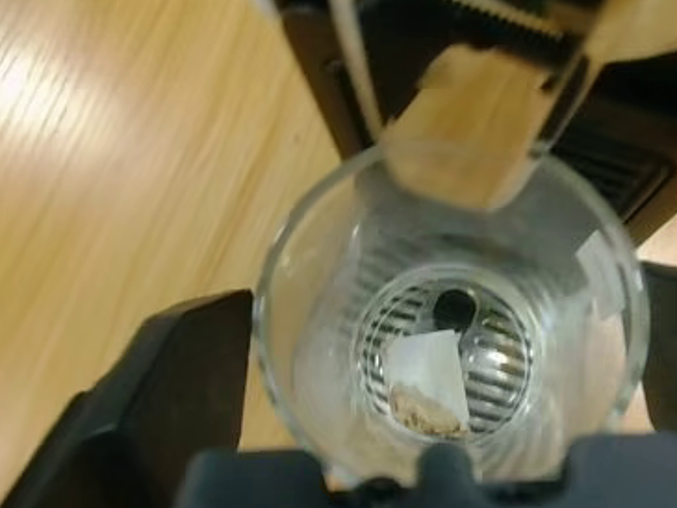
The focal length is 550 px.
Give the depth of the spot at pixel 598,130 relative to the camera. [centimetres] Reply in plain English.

The spot at pixel 598,130 lies at roughly 9.2 centimeters from the camera.

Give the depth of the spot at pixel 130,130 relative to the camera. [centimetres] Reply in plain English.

The spot at pixel 130,130 lies at roughly 25.4 centimeters from the camera.

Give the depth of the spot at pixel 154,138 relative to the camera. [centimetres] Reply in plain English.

The spot at pixel 154,138 lies at roughly 25.1 centimeters from the camera.

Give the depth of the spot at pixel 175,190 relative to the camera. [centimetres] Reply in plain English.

The spot at pixel 175,190 lies at roughly 24.2 centimeters from the camera.

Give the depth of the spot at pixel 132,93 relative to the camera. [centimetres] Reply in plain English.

The spot at pixel 132,93 lies at roughly 26.0 centimeters from the camera.

